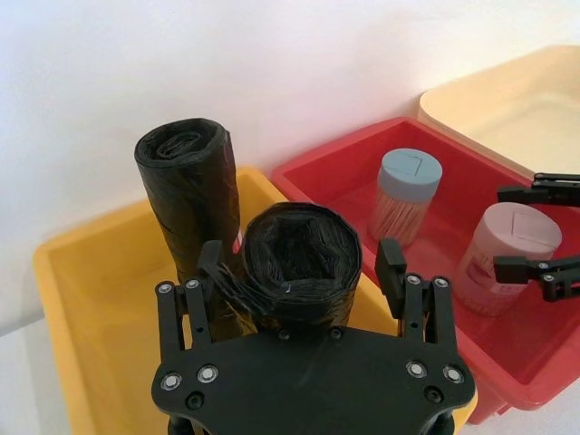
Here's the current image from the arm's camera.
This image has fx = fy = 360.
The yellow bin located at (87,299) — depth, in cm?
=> 27.3
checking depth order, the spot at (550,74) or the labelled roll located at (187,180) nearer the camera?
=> labelled roll located at (187,180)
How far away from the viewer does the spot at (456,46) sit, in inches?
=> 16.7
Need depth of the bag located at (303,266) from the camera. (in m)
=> 0.145
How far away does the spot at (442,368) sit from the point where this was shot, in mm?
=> 110
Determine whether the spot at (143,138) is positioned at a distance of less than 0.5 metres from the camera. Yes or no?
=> yes
